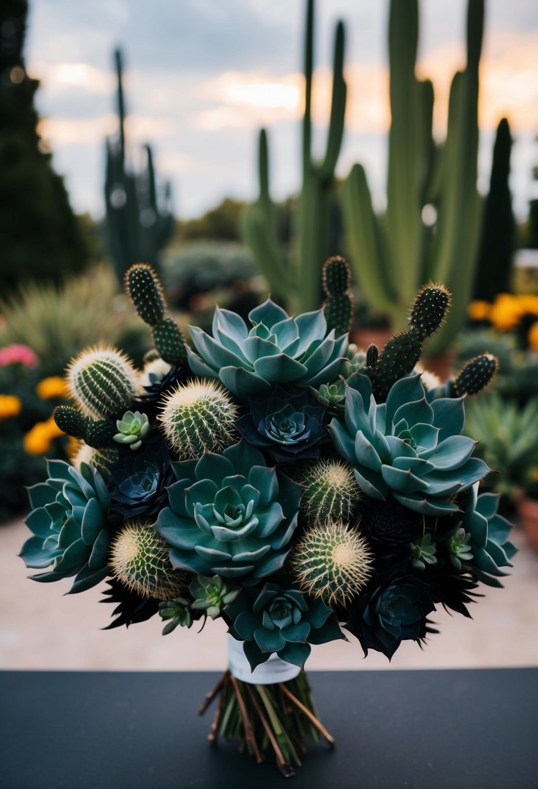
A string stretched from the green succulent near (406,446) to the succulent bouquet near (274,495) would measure 10 cm.
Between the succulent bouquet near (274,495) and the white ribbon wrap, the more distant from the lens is the white ribbon wrap.
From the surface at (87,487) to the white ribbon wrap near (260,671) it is 22 cm.
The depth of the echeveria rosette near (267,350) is 70 cm.
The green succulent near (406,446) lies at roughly 67 cm from the camera.
